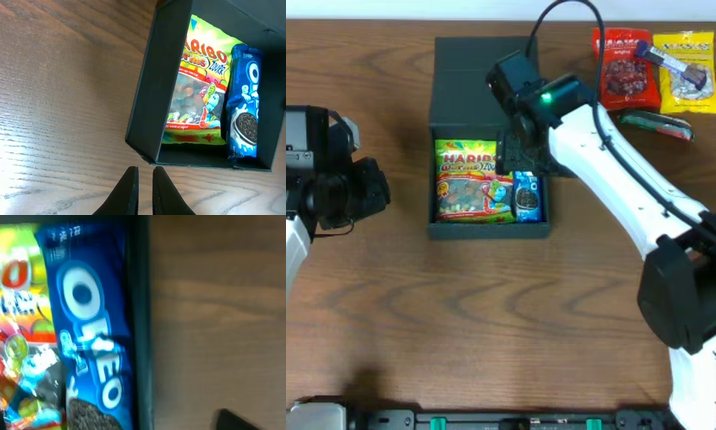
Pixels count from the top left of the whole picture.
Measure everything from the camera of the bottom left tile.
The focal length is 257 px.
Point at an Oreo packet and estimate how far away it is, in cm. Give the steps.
Pixel: (90, 377)
Edge pixels: (59, 355), (130, 348)
Apparent span = sqrt((130 - 59)^2 + (355 - 348)^2) = 71 px
Actual span: about 4.4 cm
Distance = focal length * actual span / apparent span = 257 * 4.4 / 71 = 15.9 cm
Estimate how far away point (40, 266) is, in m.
0.166
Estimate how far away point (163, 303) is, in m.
0.188
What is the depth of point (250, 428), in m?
0.075
